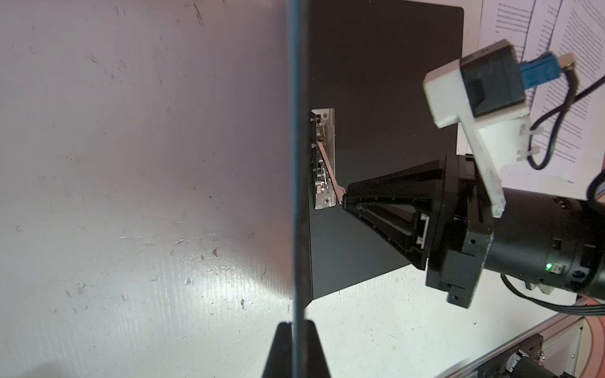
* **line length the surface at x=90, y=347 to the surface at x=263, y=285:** 6.2 inches
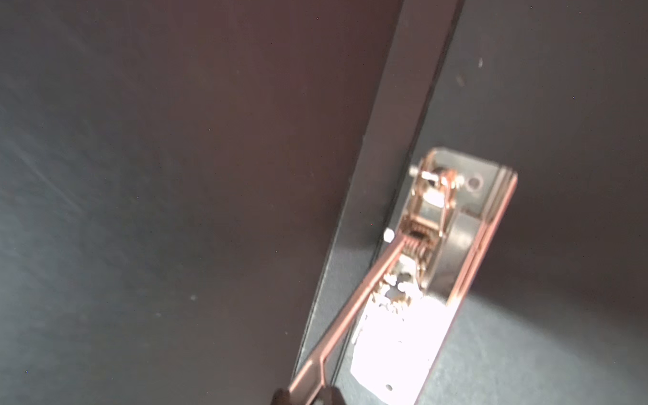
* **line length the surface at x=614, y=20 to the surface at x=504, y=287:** 3.1 inches
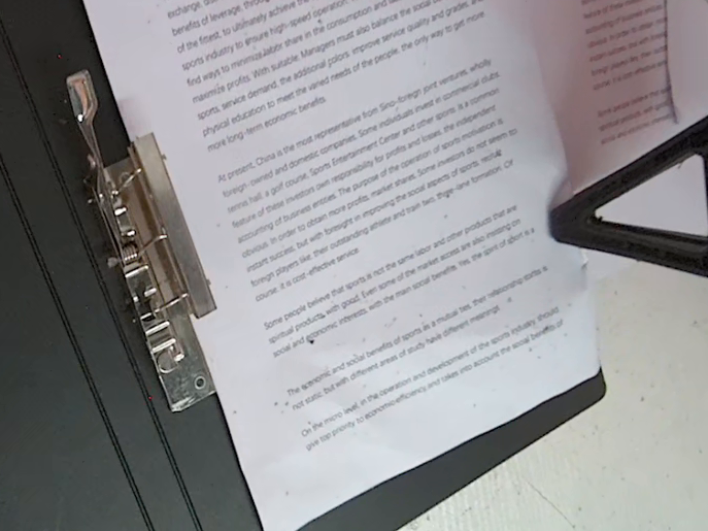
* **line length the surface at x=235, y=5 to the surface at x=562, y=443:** 10.6 inches
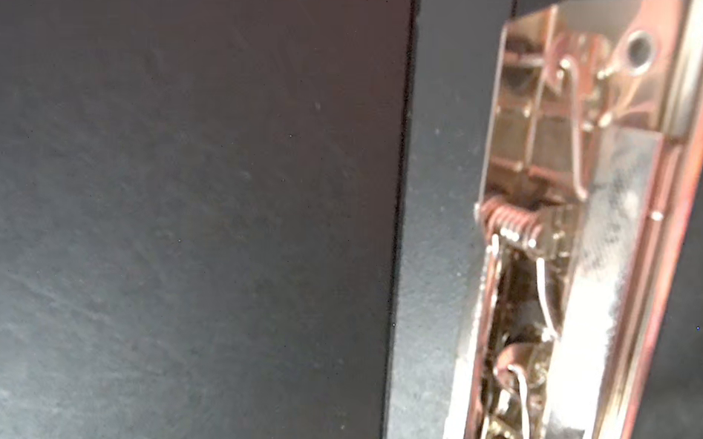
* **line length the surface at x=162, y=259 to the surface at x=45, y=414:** 1.4 inches
